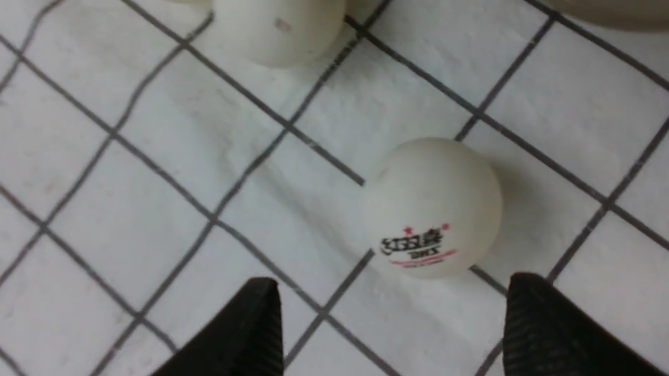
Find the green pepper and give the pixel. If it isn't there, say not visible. not visible
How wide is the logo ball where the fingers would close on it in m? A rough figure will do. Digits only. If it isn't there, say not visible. 0.04
